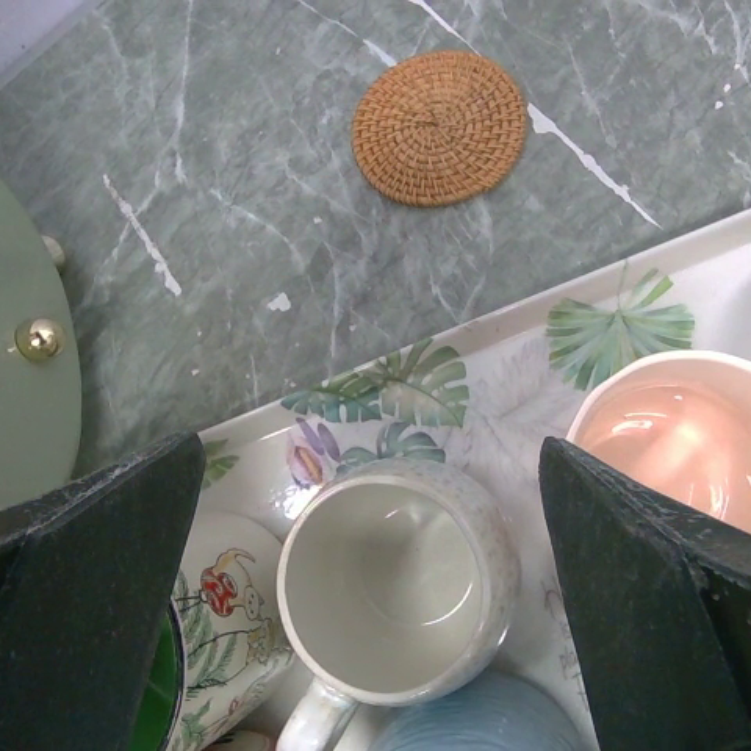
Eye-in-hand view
> are your jaws right of the tray at pixel (x=473, y=398)? (yes/no)
No
> Would the fingertips overshoot the tray at pixel (x=473, y=398) if the gripper advanced 5 centimetres? (yes/no)
No
